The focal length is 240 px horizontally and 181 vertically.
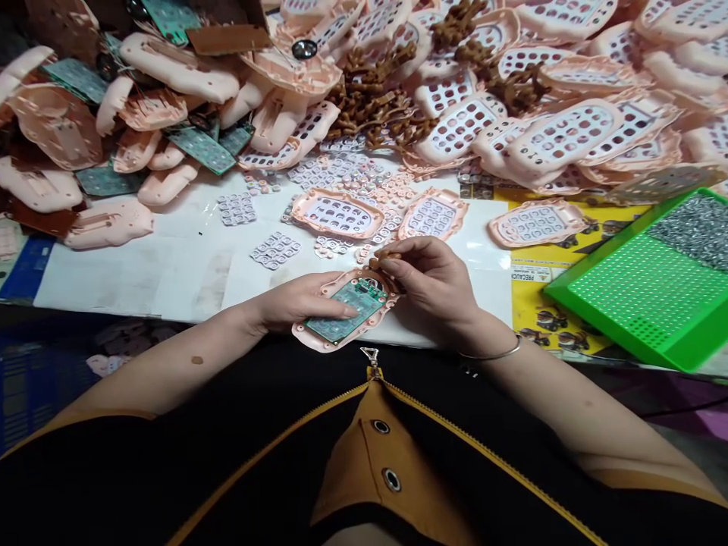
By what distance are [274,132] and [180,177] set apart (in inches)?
5.45

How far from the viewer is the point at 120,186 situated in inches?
10.31

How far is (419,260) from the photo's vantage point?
268 millimetres

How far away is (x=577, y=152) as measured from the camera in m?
0.31

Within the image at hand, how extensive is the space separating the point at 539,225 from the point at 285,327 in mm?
355

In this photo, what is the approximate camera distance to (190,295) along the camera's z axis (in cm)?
26.1

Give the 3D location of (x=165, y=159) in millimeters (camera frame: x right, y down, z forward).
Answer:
(-234, -179, 244)

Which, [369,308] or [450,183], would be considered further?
[450,183]

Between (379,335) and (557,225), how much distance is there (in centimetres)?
29.2

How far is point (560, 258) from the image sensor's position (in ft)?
1.19

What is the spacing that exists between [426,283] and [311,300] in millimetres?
104

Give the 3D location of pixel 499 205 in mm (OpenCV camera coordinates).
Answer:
(169, -114, 352)

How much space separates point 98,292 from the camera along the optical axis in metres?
0.24

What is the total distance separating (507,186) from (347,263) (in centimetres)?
25.7

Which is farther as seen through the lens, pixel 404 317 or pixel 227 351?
pixel 404 317

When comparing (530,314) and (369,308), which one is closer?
(369,308)

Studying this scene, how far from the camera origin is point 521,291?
1.098 feet

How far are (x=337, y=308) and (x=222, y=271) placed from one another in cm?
16.6

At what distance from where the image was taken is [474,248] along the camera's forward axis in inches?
13.30

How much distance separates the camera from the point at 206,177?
295mm

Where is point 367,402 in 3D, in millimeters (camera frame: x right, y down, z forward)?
(1, 135, 194)
